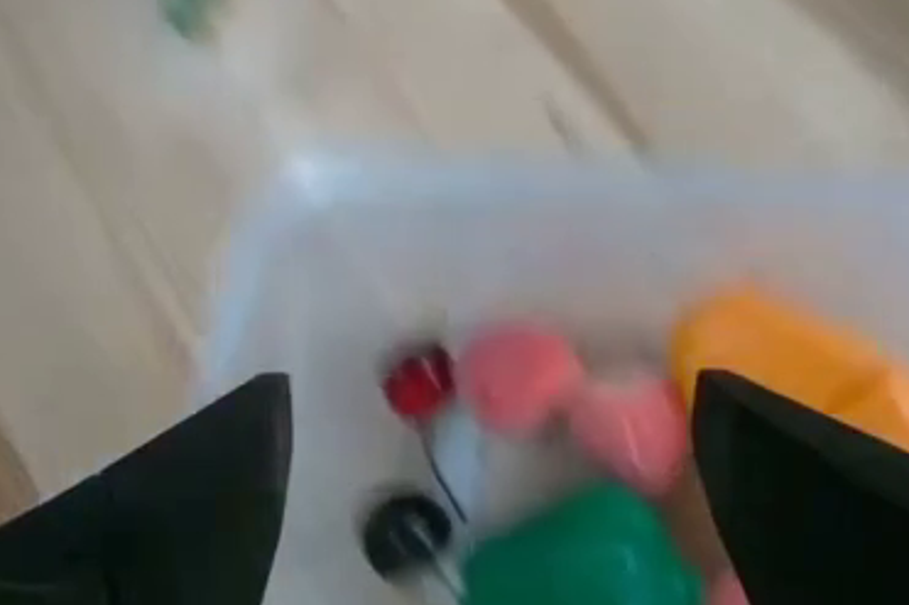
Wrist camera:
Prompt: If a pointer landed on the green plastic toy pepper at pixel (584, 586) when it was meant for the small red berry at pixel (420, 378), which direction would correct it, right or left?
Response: left

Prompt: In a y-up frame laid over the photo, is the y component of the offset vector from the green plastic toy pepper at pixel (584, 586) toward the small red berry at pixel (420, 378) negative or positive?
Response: positive

